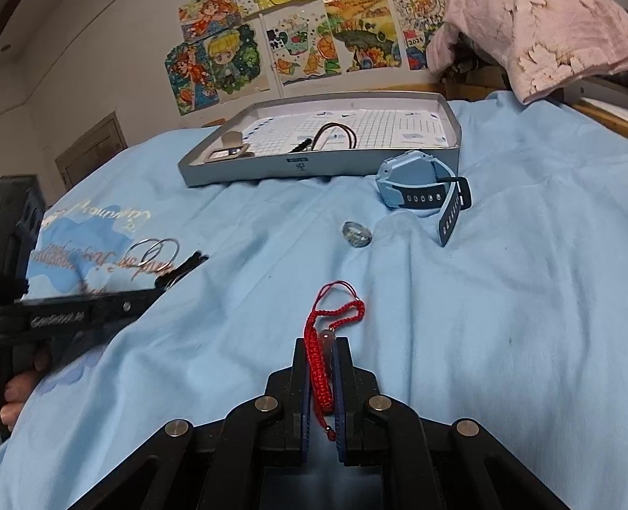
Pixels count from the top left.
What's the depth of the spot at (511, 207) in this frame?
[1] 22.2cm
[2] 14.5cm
[2]
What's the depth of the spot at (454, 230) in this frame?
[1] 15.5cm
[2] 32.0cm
[1]
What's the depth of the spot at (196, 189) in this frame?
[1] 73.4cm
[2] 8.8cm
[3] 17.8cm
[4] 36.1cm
[4]
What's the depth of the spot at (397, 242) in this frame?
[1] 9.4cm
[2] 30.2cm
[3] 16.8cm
[3]
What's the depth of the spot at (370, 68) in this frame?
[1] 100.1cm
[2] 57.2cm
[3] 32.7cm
[1]
